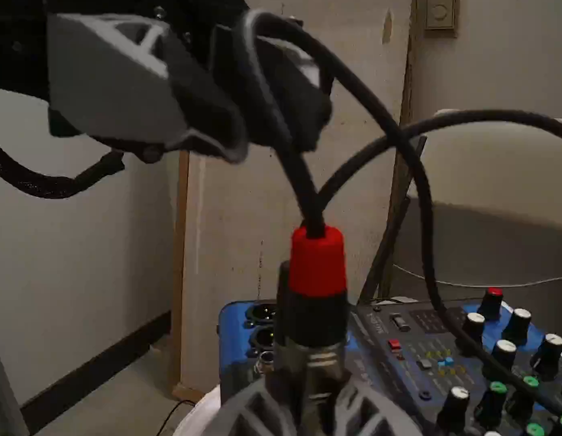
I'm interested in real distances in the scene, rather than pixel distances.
Can you measure point x=201, y=192 to point x=371, y=249? roughly 20.7 in
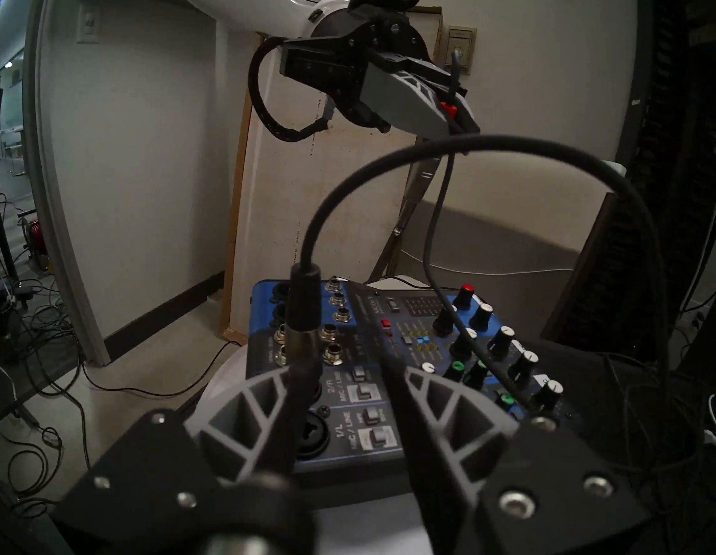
Can you measure point x=597, y=386 to point x=515, y=84? roughly 36.9 in
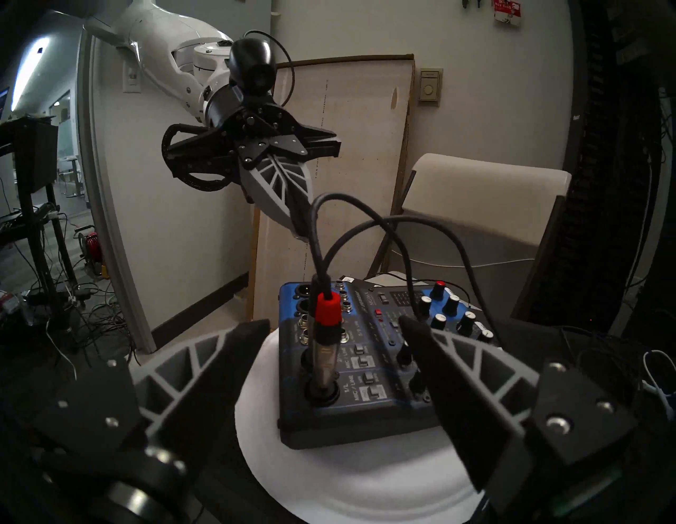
Can you measure point x=525, y=338 to point x=441, y=170? roughly 26.4 in
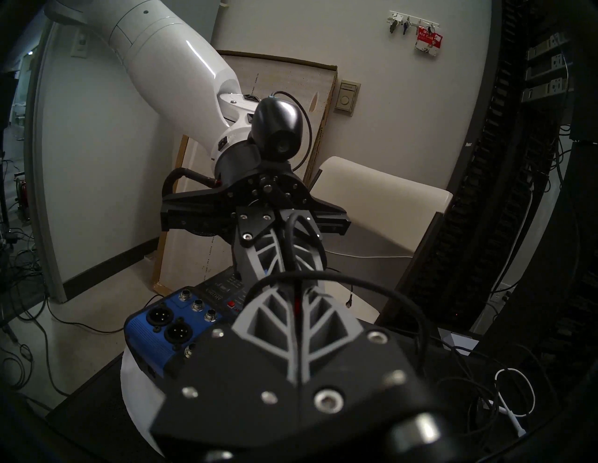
Can you measure point x=391, y=215 to point x=282, y=169? roughly 25.7 in
